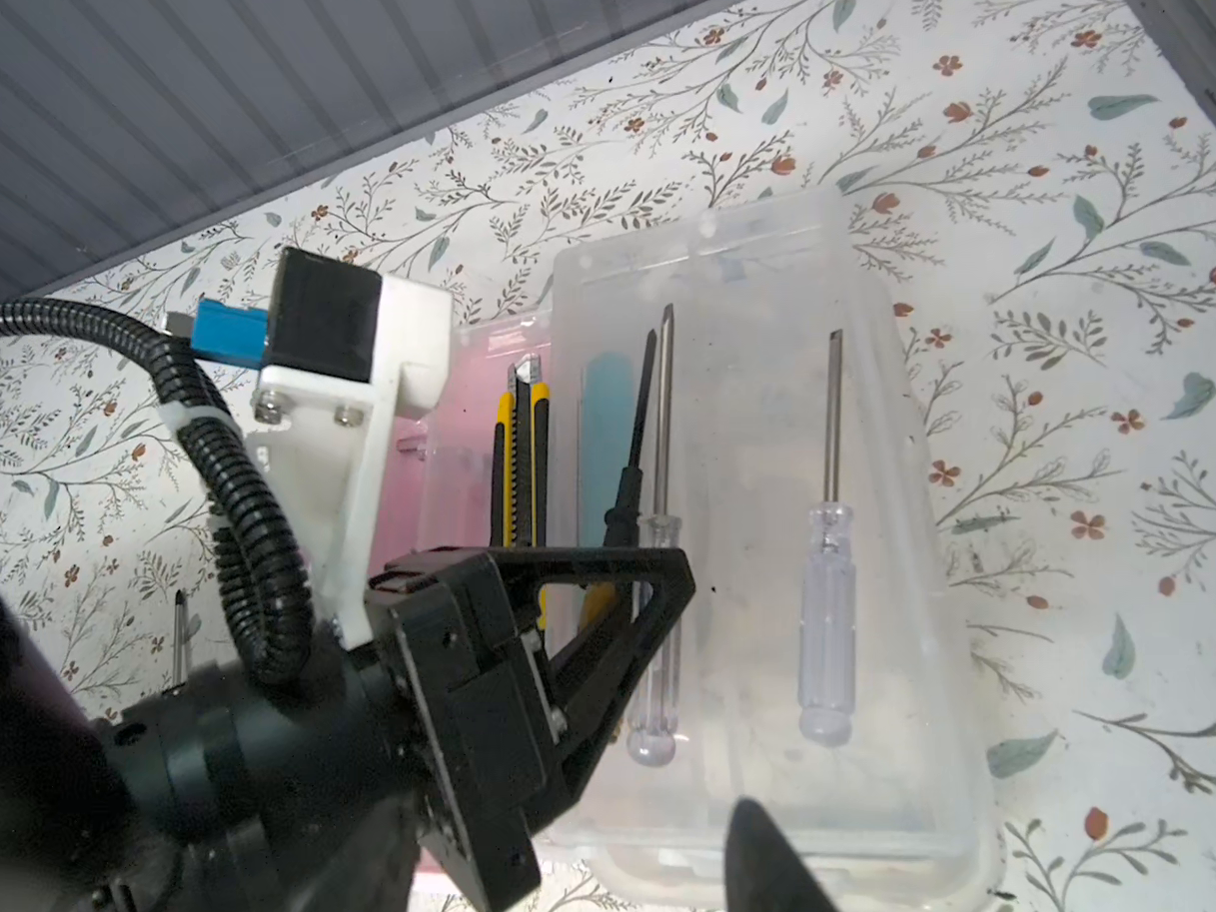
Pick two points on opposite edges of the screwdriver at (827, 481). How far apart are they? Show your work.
Real span ≈ 14.0 cm
Edges: (826, 746), (829, 335)
Span in pixels = √((829 - 826)² + (746 - 335)²) = 411 px
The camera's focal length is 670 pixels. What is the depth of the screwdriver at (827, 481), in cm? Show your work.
Distance = focal length · real span / span in pixels = 670 · 14.0 / 411 = 22.8 cm
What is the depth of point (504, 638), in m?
0.155
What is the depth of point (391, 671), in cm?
15.5
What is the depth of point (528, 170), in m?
0.545
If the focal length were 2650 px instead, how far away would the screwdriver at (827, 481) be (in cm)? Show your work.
Distance = focal length · real span / span in pixels = 2650 · 14.0 / 411 = 90.3 cm
